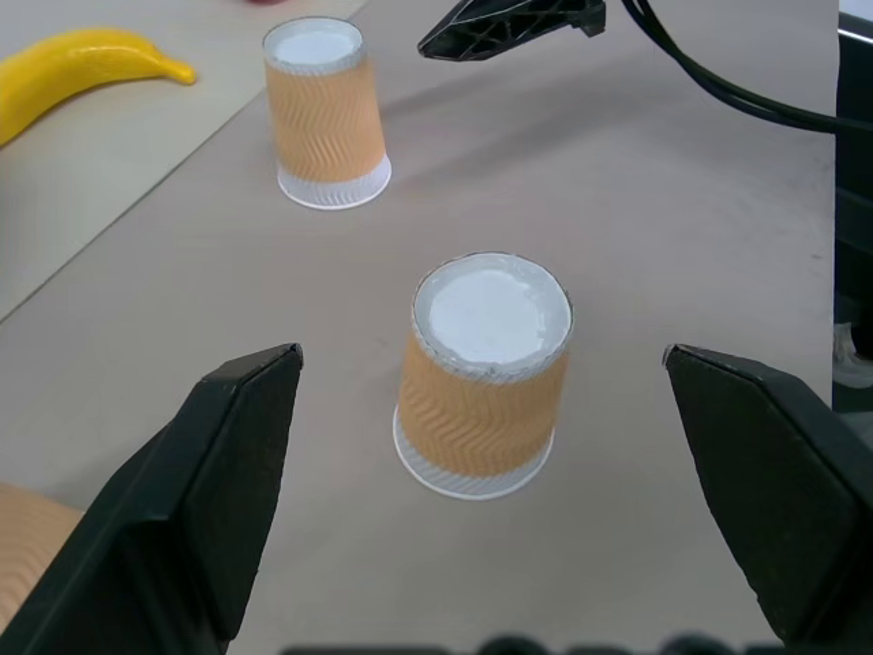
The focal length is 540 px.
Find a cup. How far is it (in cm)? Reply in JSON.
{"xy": [334, 167], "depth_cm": 30.6}
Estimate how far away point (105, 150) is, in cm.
35.3
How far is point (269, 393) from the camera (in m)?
0.083
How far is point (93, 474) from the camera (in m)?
0.225
